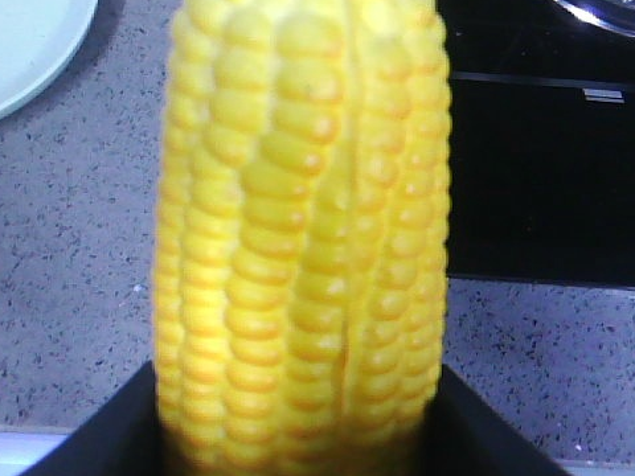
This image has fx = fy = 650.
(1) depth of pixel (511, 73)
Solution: 37 cm
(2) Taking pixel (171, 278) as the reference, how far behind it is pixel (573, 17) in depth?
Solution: 30 cm
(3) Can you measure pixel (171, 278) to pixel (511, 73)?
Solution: 33 cm
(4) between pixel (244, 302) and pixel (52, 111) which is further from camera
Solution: Pixel (52, 111)
